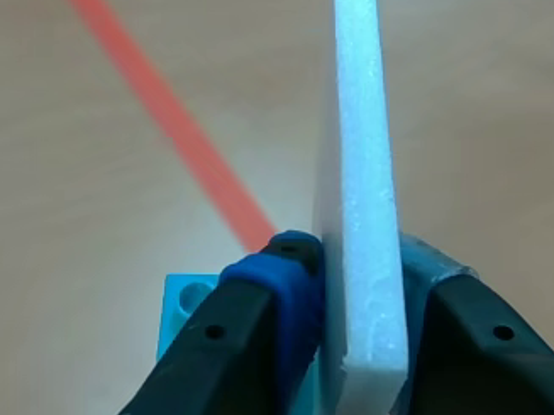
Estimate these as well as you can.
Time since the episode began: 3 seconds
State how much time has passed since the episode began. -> 3 seconds
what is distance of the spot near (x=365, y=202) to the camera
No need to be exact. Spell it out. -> Nine centimetres.
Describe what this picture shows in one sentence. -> A gripper with dark jaws and blue-covered tips holds a flat, pale slab upright above a light brown surface with a red stripe, with a bright blue object partly visible below.
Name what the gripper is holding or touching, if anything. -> a flat, pale slab
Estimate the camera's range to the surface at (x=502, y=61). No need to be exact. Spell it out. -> Forty-four centimetres.
